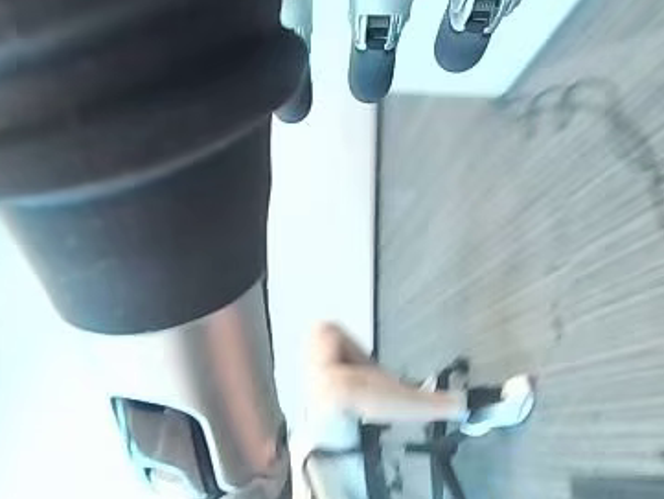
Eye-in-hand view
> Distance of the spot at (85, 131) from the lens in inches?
Roughly 2.3 inches.
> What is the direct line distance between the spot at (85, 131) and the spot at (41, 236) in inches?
I'd say 0.8 inches.
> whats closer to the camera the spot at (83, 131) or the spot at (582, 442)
It's the spot at (83, 131).
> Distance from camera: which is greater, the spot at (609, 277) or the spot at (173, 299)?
The spot at (609, 277), I'd say.
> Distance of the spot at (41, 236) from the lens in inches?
About 2.8 inches.
